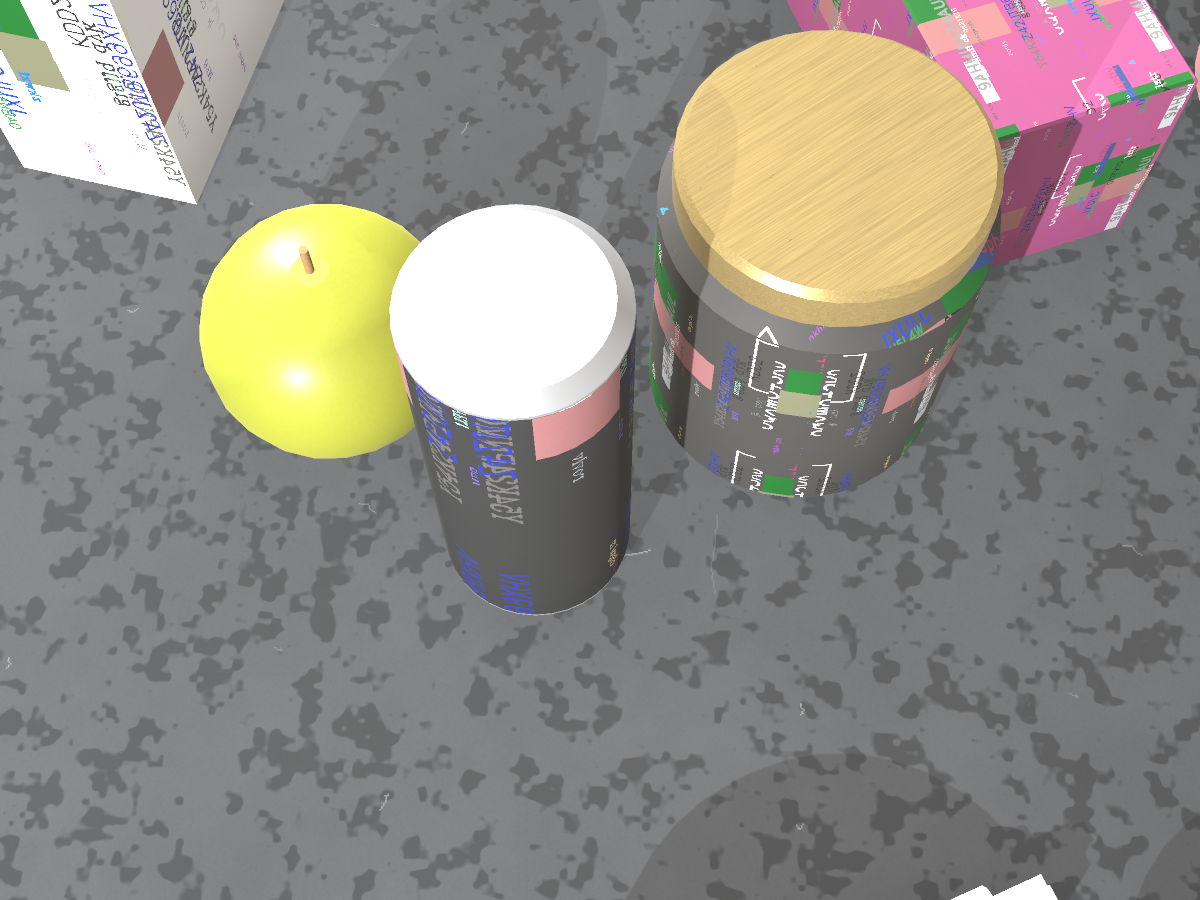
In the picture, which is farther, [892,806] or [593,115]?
[593,115]

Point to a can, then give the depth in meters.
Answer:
[522,400], 0.320 meters

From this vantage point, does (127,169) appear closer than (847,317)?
No

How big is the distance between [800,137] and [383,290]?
0.118 meters

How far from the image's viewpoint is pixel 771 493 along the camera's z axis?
448mm

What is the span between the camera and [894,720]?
0.427 meters

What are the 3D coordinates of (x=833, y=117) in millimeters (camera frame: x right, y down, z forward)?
(56, -80, 374)

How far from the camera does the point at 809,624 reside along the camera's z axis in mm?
439

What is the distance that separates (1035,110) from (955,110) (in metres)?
0.059

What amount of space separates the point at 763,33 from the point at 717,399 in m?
0.175

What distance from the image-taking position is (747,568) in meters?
0.446

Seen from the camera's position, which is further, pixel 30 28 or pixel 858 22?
pixel 858 22

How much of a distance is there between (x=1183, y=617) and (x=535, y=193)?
0.235 m

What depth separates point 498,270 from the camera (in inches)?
13.08

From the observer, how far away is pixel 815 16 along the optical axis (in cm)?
51.0

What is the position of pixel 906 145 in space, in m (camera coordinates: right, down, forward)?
(0.073, -0.073, 0.371)

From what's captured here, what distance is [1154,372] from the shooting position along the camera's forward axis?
472 millimetres

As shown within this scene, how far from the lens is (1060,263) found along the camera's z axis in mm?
488
